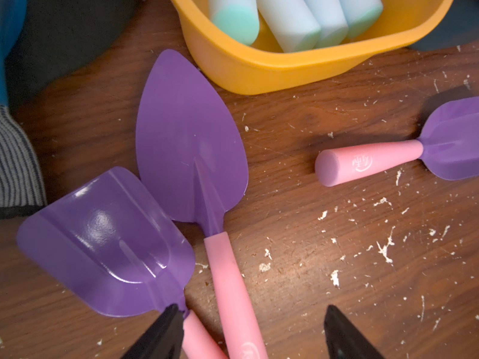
To bring the fingertips to the pointed purple shovel located at x=189, y=138, the gripper must move 4.1 centimeters to the left, 5.7 centimeters up and 7.5 centimeters forward.
To bring the fingertips to the purple scoop located at x=108, y=235, the gripper must move 8.7 centimeters to the left, 1.1 centimeters up and 3.7 centimeters forward.
